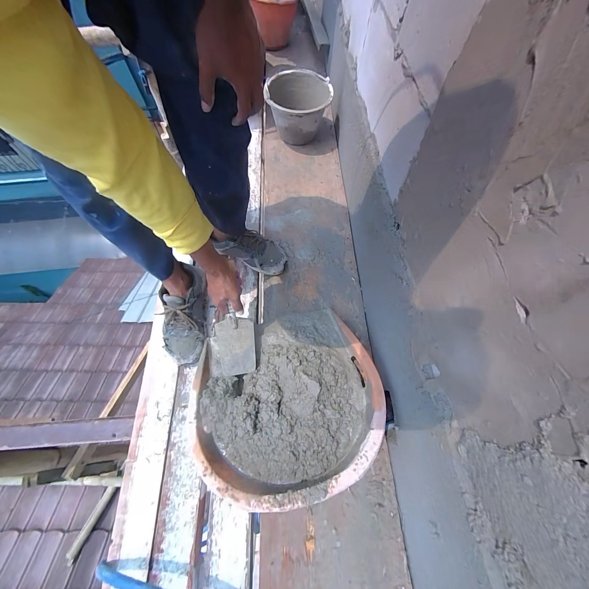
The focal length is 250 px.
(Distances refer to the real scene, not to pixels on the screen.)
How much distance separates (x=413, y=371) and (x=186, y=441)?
21.94 inches

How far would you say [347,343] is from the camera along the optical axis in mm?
672

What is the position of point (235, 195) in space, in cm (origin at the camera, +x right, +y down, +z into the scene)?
(-14.5, -24.4, 61.6)

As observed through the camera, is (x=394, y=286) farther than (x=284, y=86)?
No

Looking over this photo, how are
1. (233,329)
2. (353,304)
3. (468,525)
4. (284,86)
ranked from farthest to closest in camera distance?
(284,86)
(353,304)
(233,329)
(468,525)

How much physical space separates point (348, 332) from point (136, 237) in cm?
53.8

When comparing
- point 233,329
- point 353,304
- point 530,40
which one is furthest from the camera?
point 353,304

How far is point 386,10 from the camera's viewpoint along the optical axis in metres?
0.570

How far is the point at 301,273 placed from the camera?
812 mm

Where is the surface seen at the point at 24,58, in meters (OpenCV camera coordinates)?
(-0.180, -0.158, 0.167)

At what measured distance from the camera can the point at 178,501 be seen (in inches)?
22.51

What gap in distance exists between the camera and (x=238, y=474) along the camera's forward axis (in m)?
0.512

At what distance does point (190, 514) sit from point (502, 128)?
870mm

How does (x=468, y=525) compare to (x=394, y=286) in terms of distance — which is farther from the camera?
(x=394, y=286)

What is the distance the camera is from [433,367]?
421 millimetres

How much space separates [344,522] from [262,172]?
111.3 centimetres

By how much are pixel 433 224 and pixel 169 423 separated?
739 mm

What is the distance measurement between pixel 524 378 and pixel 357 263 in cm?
59.9

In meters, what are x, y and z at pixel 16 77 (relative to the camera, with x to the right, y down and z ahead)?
(-0.189, -0.148, 0.170)

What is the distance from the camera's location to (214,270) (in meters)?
0.503

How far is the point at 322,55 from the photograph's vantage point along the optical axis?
128.7 centimetres

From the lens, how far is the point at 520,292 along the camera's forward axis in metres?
0.267

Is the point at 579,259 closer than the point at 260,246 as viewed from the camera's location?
Yes
